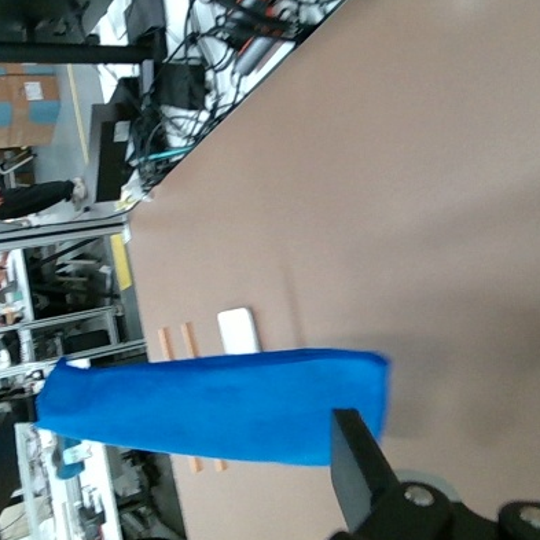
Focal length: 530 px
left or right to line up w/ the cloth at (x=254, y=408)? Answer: Right.
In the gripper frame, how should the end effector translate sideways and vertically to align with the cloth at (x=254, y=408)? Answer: Right 0.042 metres and down 0.075 metres.
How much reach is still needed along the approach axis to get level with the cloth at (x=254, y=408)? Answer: 0.163 metres.
